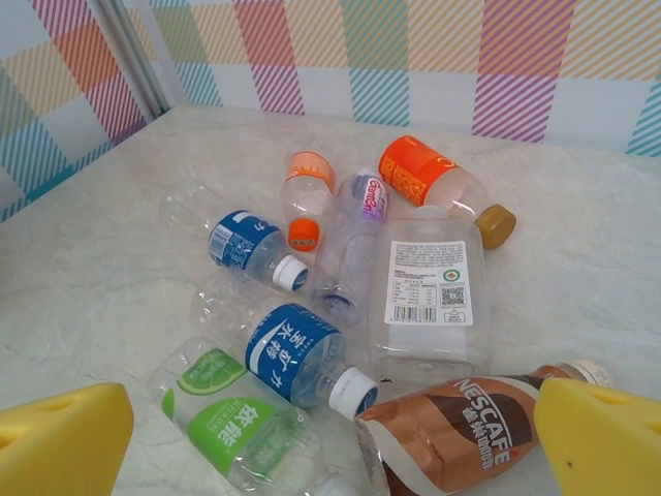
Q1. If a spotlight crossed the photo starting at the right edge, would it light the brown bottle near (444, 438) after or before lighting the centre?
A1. Before

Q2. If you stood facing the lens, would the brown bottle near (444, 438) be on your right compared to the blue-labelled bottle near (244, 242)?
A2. No

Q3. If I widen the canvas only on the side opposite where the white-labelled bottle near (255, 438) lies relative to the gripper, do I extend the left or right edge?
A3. Right

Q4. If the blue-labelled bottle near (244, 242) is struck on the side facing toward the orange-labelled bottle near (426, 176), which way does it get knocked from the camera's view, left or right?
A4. Left

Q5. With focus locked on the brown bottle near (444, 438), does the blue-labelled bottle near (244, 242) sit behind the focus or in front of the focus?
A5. Behind the focus

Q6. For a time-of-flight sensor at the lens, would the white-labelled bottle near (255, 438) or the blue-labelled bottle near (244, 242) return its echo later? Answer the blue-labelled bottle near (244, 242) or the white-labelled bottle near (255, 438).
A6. The blue-labelled bottle

